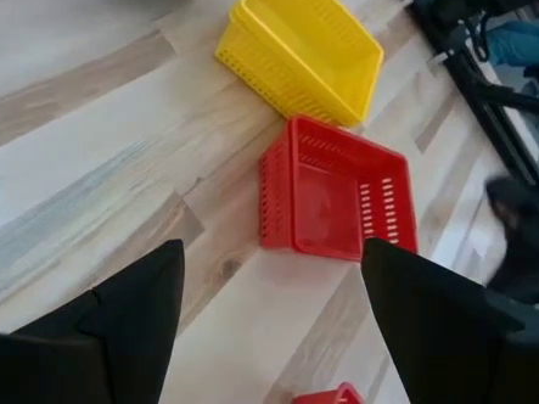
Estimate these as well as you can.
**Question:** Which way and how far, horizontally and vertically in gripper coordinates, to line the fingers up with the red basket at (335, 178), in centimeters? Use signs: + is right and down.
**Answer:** [9.2, 7.5]

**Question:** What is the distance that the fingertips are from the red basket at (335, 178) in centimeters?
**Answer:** 32.0

